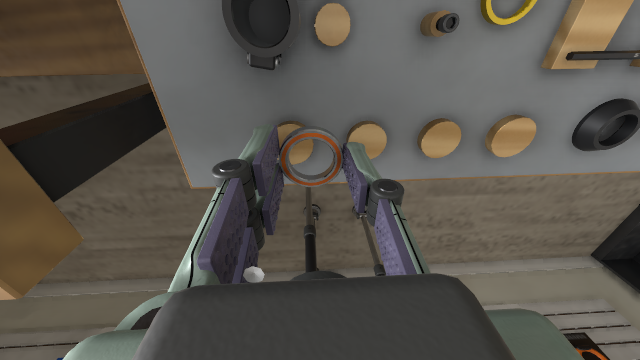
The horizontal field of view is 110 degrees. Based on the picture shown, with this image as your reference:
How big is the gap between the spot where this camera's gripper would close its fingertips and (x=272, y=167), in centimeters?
2.4

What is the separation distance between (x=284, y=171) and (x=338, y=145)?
0.04 metres

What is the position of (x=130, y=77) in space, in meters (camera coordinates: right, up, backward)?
(-0.724, 0.392, -0.860)

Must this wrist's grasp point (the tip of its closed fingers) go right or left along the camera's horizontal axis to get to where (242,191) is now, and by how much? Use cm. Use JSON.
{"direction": "left", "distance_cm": 2.5}

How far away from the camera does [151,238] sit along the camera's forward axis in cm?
132.1

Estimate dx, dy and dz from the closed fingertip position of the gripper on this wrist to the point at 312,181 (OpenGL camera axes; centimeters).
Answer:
(-0.1, -0.7, -1.9)

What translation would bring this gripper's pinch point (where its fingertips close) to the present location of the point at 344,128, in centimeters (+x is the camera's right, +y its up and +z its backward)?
(2.6, 3.9, -6.5)

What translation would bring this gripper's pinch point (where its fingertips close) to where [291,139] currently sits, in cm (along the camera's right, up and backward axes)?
(-1.3, 1.8, -0.2)

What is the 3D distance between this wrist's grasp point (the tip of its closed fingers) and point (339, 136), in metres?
0.08

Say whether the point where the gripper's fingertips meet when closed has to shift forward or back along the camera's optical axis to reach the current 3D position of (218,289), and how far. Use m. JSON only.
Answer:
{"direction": "back", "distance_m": 0.111}

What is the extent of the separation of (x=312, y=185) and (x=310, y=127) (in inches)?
1.57

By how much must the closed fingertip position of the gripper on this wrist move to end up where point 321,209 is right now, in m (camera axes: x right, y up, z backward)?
(0.013, -0.172, -1.132)

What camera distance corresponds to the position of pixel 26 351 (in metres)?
1.17

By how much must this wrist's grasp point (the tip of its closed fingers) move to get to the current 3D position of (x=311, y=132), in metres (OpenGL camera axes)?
(-0.001, 0.022, 0.000)

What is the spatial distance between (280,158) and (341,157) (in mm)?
39

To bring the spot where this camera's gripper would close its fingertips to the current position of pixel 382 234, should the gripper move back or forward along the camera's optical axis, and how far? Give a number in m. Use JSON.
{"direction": "back", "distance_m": 0.044}

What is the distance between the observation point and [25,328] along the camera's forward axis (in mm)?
1274

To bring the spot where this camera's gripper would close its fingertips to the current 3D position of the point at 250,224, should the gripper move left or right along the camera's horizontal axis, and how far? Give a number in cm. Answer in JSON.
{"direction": "left", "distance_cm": 2.7}

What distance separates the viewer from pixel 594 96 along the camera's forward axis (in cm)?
19.3

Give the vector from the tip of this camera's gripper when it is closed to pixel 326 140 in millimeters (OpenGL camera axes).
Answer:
(8, 18, -4)
